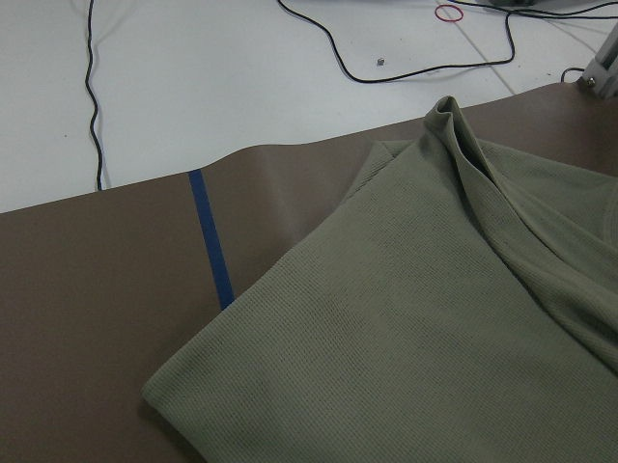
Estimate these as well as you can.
Out of point x=61, y=111 and point x=399, y=437, the one further from the camera is point x=61, y=111.
Point x=552, y=422 appears at a camera distance of 26 cm.
The 3D distance between point x=217, y=294 and point x=535, y=323 comes to 21 cm.
Along the camera's viewing axis, point x=217, y=294 is 30 cm out.
